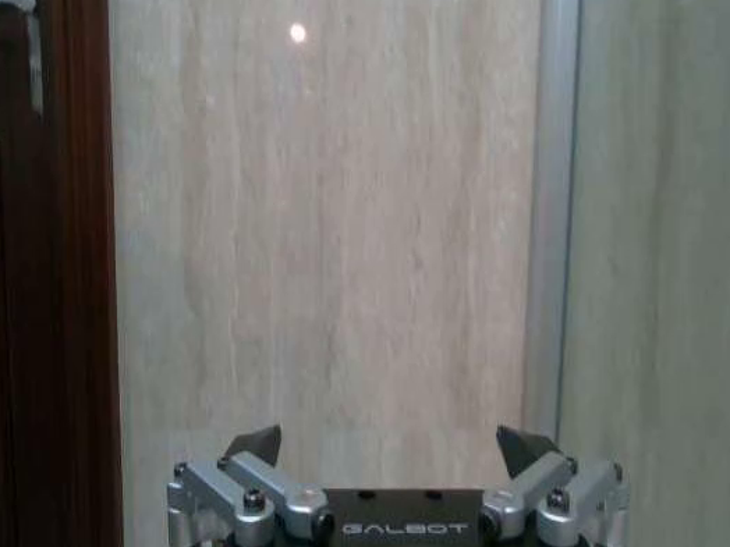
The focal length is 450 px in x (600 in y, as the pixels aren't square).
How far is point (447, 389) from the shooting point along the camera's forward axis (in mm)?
542

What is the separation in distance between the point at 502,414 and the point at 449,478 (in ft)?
0.286

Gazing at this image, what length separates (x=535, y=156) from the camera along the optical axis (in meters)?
0.530

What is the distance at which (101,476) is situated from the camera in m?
0.505

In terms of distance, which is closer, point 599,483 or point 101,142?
point 599,483

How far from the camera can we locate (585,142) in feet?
1.635

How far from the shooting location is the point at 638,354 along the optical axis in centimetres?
55.2

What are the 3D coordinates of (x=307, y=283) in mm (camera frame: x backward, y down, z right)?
(-524, 8, -66)

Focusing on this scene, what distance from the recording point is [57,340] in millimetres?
511

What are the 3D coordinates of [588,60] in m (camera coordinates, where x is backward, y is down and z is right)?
(-0.493, -0.173, 0.242)

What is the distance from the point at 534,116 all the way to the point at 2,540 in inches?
31.94

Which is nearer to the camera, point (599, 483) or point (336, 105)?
point (599, 483)

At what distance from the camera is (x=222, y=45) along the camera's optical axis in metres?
0.504

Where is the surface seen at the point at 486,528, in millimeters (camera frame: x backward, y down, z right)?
(-129, 55, 35)

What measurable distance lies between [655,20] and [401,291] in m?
0.373

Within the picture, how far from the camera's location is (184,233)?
51.1 centimetres

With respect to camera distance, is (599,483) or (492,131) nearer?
(599,483)

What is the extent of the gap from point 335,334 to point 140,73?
0.998 feet

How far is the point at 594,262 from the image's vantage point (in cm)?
51.8

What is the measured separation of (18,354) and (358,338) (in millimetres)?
457

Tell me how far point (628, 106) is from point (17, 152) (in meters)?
0.748
